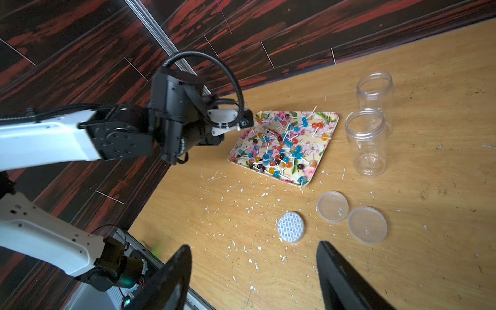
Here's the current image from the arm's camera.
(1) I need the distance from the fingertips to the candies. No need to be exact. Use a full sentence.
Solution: The Euclidean distance from the gripper fingertips to the candies is 40 centimetres.
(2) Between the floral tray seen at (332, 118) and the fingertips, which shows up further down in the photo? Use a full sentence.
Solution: In the photo, the fingertips appear further down.
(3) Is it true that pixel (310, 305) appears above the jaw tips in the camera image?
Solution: No.
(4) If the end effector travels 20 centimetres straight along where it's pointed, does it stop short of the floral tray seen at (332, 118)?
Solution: Yes.
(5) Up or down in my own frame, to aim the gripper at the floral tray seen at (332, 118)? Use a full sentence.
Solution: For pointing at the floral tray seen at (332, 118), the required vertical shift in the tool frame is down.
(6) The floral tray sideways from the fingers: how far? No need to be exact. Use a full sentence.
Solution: Centering the tool tip on the floral tray calls for a sideways translation of 21 centimetres right.
